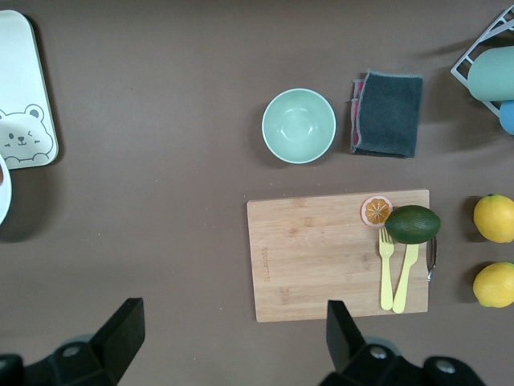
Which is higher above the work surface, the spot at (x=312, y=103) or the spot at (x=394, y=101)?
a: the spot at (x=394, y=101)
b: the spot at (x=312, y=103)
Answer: b
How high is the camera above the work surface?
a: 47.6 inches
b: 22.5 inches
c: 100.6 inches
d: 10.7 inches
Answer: b
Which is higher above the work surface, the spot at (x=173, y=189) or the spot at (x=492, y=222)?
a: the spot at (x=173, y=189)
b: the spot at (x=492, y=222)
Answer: b
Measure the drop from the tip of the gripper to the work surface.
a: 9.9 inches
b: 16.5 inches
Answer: b
